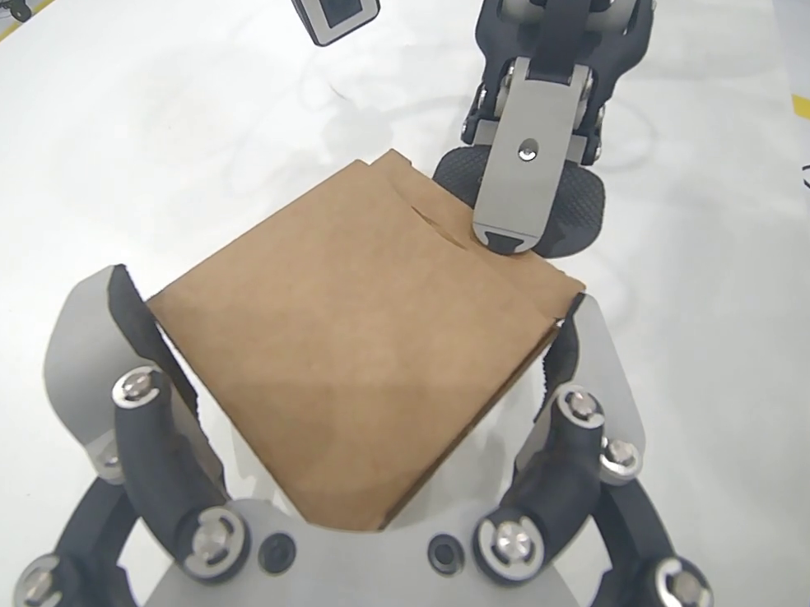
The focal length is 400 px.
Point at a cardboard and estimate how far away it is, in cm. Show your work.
Pixel: (356, 331)
Edges: (240, 432), (486, 249)
Span in the image = √((486 - 240)² + (432 - 249)²) = 307 px
Actual span ≈ 8.3 cm
Depth = focal length · actual span / span in the image = 400 · 8.3 / 307 = 10.8 cm
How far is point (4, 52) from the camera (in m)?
0.299
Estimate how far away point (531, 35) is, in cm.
11.4
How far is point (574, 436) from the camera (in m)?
0.075
